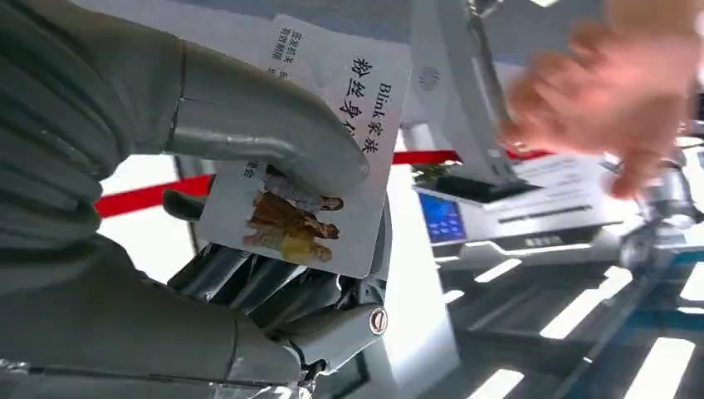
> What's the camera depth reading for pixel <465, 120>? Roughly is fine. Answer in a sentence.
The distance from the camera to pixel <465, 120> comes out to 136cm.
> Depth estimate for pixel <468, 73>, please. Roughly is fine. Answer in a sentence.
Pixel <468, 73> lies at roughly 139cm from the camera.
> Estimate, in the real 3D scene, the distance from pixel <468, 73> to pixel <432, 86>. Roughly is fine. Answer in a sentence.
The distance separating pixel <468, 73> and pixel <432, 86> is roughly 15cm.
> Quick one: depth of pixel <447, 35>? Roughly is fine. Answer in a sentence.
The camera is separated from pixel <447, 35> by 139cm.
> Depth estimate for pixel <439, 71>, please. Roughly is fine. Answer in a sentence.
Pixel <439, 71> sits 142cm from the camera.
> Are the camera and pixel <449, 193> separated by more than 60cm?
Yes
> What distance separates pixel <432, 86> from the camera? Roughly is fine. Answer in a sentence.
The estimated depth of pixel <432, 86> from the camera is 146cm.
